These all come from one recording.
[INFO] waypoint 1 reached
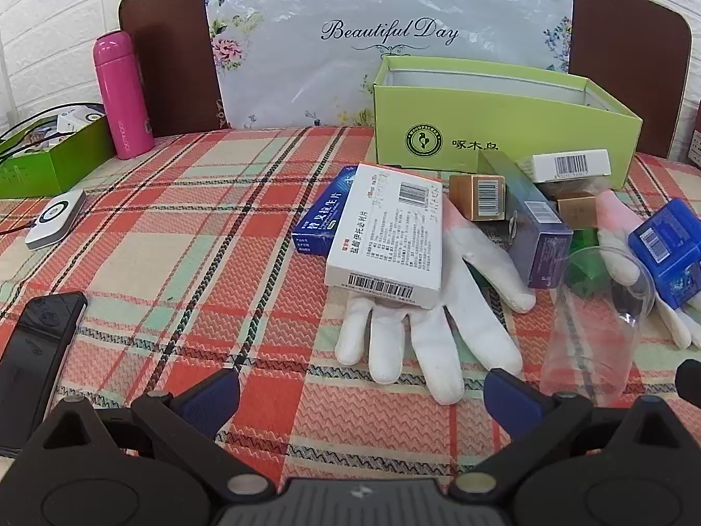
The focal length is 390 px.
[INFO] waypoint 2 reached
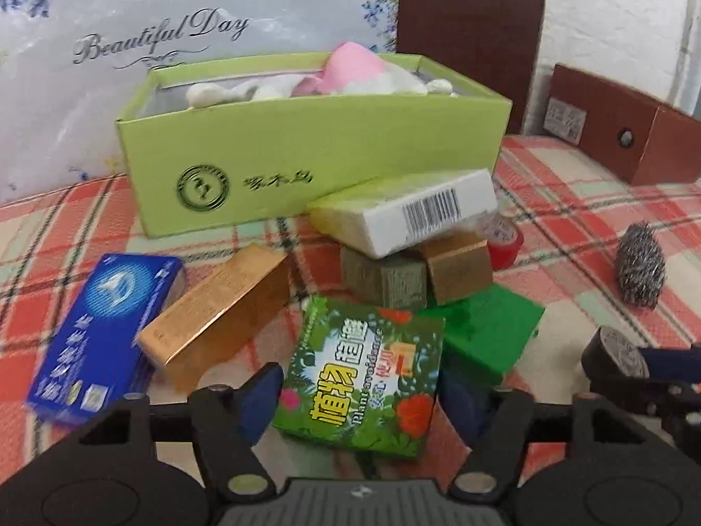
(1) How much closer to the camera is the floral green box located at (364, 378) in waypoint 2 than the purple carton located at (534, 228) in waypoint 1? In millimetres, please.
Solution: 62 millimetres
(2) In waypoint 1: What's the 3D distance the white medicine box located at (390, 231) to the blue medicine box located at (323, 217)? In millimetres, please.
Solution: 70 millimetres
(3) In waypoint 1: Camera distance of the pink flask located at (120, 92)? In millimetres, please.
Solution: 429 millimetres
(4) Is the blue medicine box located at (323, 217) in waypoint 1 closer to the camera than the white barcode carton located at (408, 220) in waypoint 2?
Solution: No
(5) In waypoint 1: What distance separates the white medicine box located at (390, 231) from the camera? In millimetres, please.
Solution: 239 millimetres
